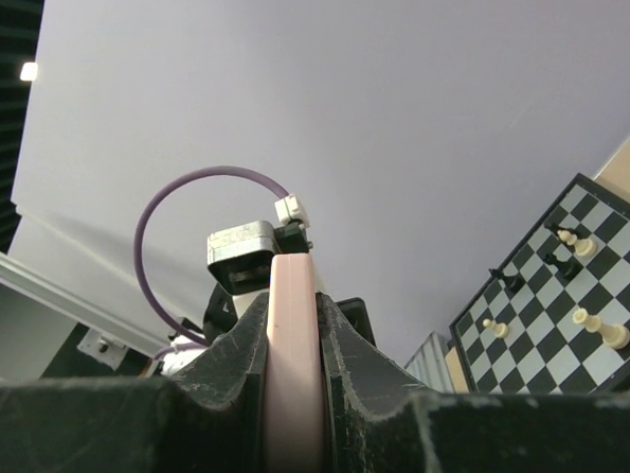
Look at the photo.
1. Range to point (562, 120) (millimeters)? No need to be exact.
682 mm.
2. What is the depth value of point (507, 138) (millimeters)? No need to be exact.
Close to 704 mm.
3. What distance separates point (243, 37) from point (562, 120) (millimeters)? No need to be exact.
~502 mm
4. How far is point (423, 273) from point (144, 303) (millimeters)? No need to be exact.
My estimate is 635 mm.
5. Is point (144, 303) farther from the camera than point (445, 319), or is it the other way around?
Point (144, 303) is further away.
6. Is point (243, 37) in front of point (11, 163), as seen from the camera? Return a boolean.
true
